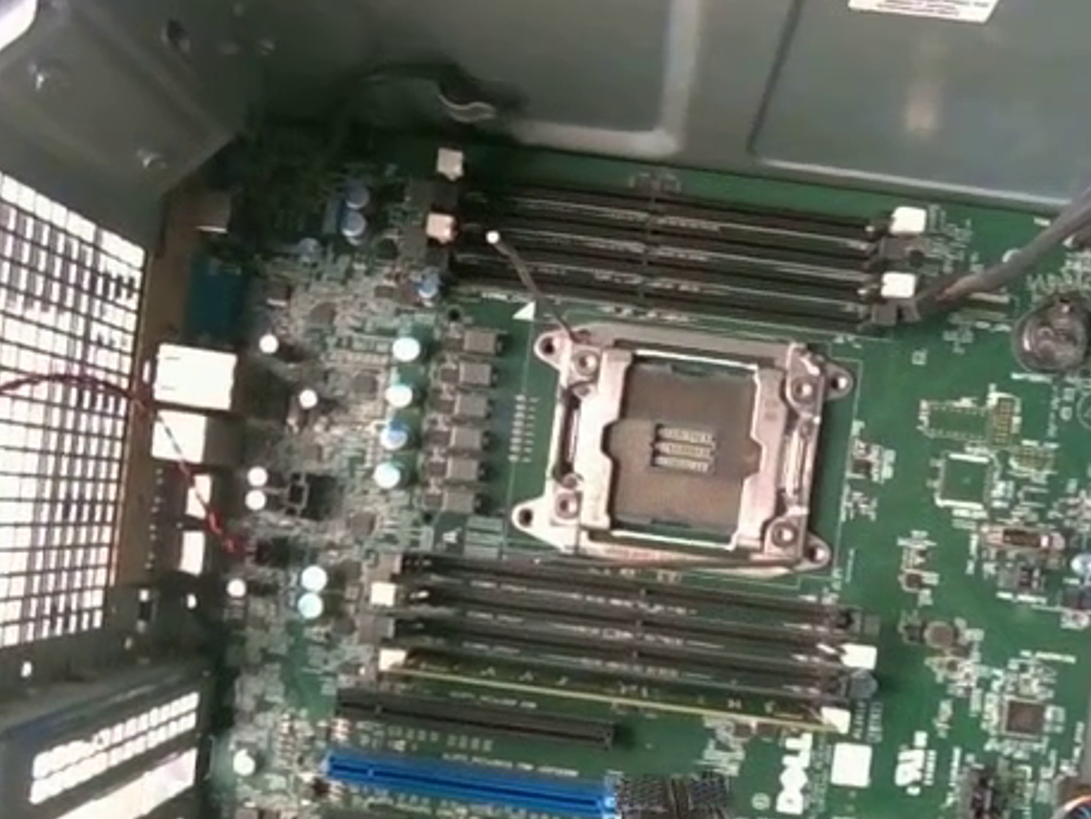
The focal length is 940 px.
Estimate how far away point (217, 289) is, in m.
0.304
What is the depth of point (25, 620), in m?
0.238
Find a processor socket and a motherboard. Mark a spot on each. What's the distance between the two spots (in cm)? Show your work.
Processor socket: pixel (687, 434), depth ≈ 30.3 cm
Motherboard: pixel (627, 486), depth ≈ 30.3 cm
Offset in the image plane ≈ 2.6 cm
Depth offset = 30.3 − 30.3 = 0.0 cm
Straight-line distance = √(offset in the image plane² + depth offset²) = √(2.6² + 0.0²) = 2.6 cm
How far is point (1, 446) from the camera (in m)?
0.220
